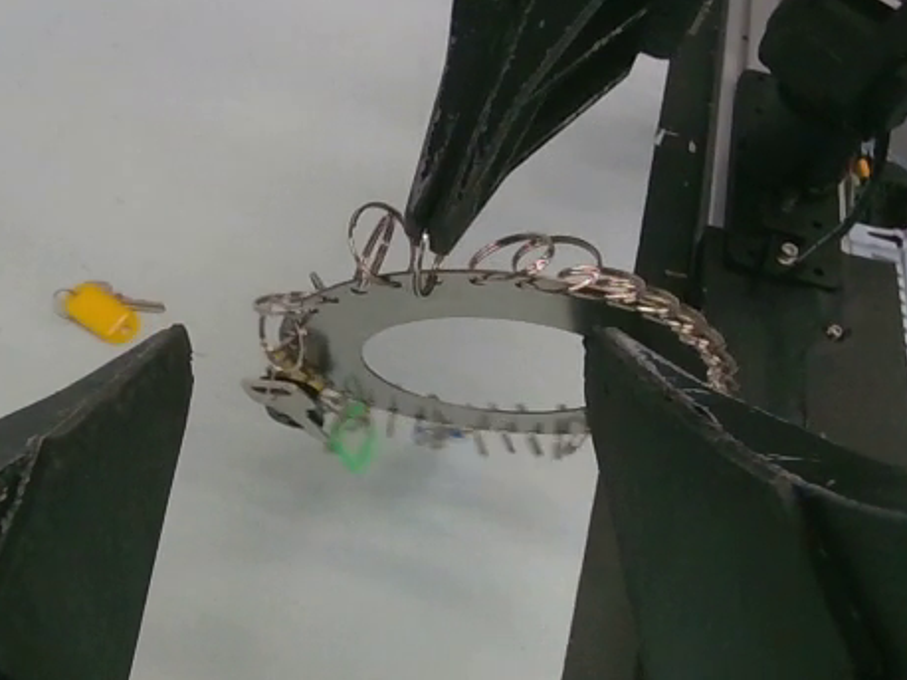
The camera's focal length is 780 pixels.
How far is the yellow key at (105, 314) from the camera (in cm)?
43.7
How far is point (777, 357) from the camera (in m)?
0.434
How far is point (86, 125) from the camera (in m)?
0.537
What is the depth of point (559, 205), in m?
0.511
